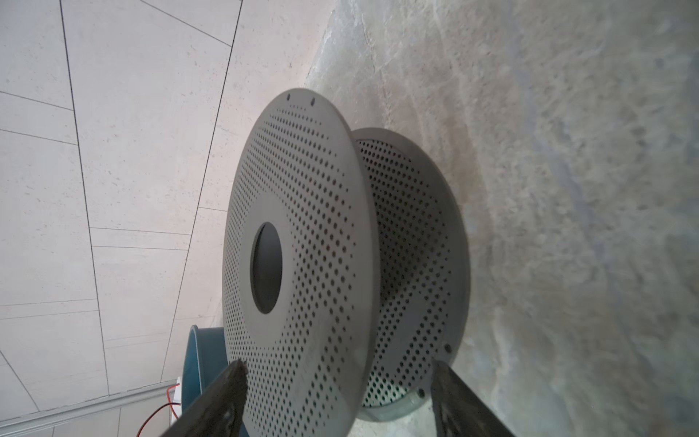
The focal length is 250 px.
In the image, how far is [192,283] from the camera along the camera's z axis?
49.2cm

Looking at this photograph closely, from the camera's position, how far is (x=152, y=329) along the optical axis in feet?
1.827

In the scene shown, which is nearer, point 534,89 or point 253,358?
point 534,89

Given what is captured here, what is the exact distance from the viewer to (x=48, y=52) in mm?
208

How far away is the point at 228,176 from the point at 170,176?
0.230ft

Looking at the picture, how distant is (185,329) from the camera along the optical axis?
1.995 ft

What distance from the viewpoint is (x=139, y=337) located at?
0.561 metres

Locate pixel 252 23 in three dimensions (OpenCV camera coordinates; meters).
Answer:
(-0.083, -0.195, 0.241)

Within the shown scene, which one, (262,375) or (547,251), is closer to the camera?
(547,251)

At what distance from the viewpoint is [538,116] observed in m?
0.102

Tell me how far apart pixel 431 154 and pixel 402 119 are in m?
0.035

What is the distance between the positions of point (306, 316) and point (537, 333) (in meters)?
0.095

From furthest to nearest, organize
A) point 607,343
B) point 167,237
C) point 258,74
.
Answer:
1. point 167,237
2. point 258,74
3. point 607,343

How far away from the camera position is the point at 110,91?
0.787 ft

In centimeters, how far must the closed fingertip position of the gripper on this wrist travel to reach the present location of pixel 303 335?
2.3

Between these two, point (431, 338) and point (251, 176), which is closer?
point (431, 338)

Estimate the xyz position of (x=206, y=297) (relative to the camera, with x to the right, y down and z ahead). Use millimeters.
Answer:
(-286, 127, 542)

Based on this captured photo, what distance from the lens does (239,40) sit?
0.247 meters

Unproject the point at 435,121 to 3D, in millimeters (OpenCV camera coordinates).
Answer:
(57, -61, 140)

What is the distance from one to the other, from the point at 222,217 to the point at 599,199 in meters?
0.422

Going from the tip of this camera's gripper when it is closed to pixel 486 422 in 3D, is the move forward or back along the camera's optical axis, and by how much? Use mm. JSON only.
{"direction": "back", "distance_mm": 34}

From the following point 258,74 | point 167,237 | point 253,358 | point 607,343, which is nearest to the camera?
point 607,343

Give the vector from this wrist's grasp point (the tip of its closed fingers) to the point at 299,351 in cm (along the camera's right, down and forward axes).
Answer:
(-1.6, -0.1, 1.9)

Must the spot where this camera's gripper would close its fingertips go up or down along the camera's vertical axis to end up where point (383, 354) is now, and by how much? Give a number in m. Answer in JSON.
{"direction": "down", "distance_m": 0.020}

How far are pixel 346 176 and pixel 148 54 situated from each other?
266 mm

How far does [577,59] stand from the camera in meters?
0.094

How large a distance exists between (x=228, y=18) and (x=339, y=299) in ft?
0.911
